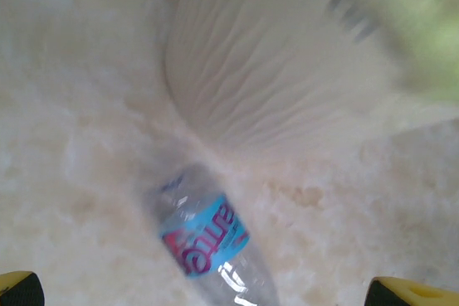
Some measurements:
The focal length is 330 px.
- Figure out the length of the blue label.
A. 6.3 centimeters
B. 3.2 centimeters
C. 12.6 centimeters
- A. 6.3 centimeters
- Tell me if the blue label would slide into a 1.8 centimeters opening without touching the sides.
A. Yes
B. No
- B. No
